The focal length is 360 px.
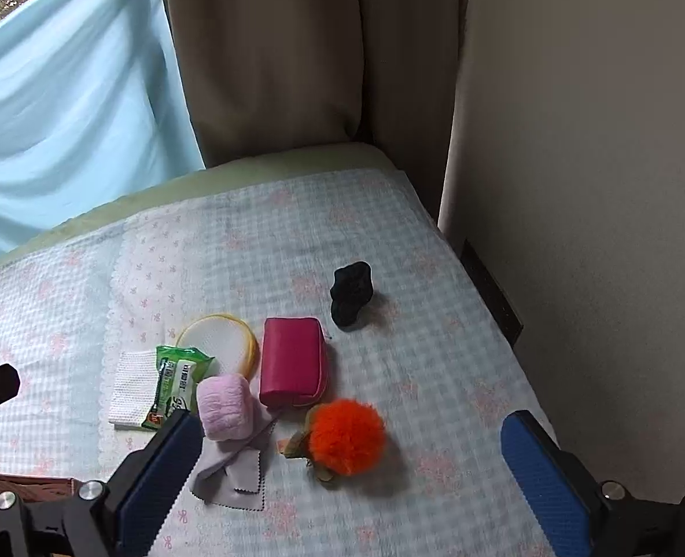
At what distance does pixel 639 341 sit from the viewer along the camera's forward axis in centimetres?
33.3

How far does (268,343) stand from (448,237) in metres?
0.625

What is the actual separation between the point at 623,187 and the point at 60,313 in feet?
2.889

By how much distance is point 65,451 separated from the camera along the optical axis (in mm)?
335

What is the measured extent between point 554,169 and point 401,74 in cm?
36.9

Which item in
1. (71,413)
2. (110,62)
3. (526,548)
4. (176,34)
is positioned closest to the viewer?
(526,548)

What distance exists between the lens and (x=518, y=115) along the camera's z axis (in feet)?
1.606

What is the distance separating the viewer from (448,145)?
0.747m

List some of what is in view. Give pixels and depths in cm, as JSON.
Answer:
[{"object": "orange pom-pom", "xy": [346, 438], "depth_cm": 29.2}, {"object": "brown curtain", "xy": [290, 32], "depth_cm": 53.1}, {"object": "beige wall", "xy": [637, 206], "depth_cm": 30.8}, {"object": "green wipes packet", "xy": [177, 384], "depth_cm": 35.4}, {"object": "magenta pouch", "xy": [294, 361], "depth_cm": 37.0}, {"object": "pink rolled cloth", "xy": [224, 406], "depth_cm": 32.8}]

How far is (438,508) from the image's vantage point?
0.289 metres

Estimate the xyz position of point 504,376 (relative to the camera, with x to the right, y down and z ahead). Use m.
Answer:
(0.189, 0.110, 0.369)

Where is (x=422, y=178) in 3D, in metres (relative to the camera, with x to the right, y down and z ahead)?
(0.190, -0.244, 0.823)

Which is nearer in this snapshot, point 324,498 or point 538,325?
point 324,498

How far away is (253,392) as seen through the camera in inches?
15.22

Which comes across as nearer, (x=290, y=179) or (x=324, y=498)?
(x=324, y=498)

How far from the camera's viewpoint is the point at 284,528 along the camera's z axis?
11.31 inches

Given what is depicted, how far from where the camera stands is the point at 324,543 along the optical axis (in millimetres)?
275

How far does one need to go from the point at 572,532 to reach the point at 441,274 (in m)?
0.436
